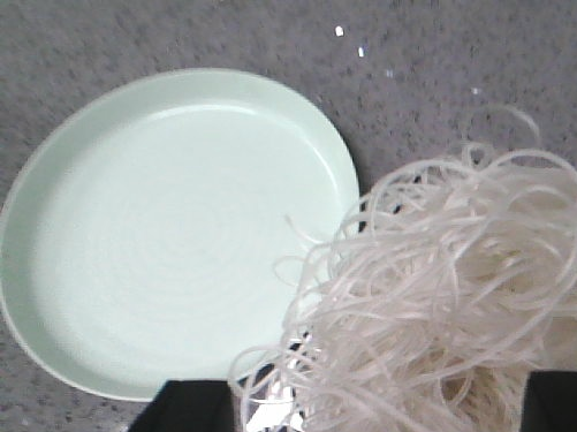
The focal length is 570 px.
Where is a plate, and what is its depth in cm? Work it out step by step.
Pixel: (152, 221)
Opposite edges: (75, 384), (252, 74)
Span in the image = sqrt((252 - 75)^2 + (384 - 74)^2) = 357 px
Physical span ≈ 18.1 cm
Distance from the camera = focal length * physical span / span in the image = 570 * 18.1 / 357 = 28.9 cm
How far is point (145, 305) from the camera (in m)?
0.281
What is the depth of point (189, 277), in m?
0.285
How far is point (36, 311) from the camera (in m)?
0.278
